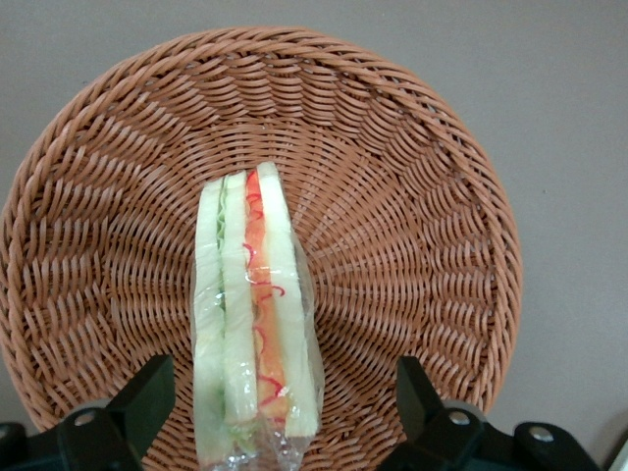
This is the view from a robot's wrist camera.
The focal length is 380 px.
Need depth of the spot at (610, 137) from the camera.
The camera is 26.9 centimeters from the spot at (610, 137).
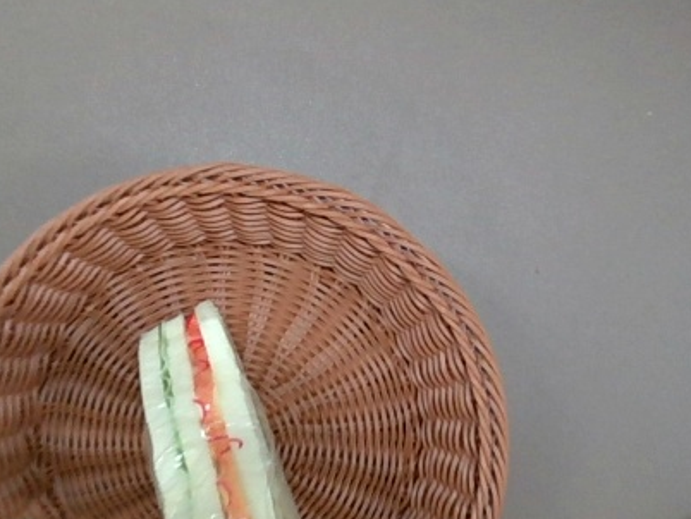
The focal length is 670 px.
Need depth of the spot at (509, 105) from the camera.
The camera is 40.5 centimeters from the spot at (509, 105).
